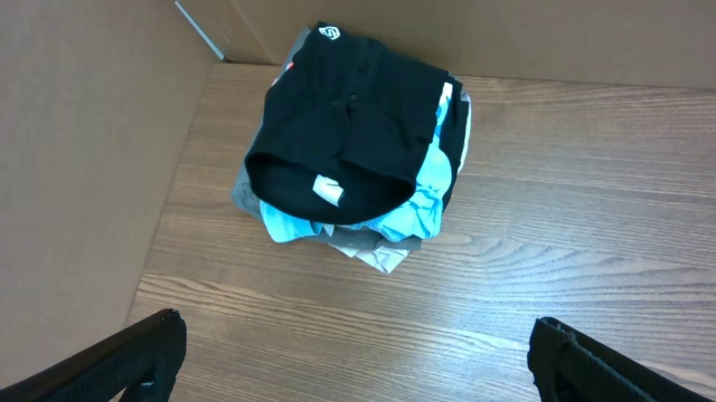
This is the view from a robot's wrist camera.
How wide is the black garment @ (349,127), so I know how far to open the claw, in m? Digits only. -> 0.175
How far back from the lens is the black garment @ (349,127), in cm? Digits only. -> 35.6
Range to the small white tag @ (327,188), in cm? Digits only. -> 35.8
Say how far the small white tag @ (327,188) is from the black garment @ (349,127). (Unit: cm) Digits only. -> 6.3
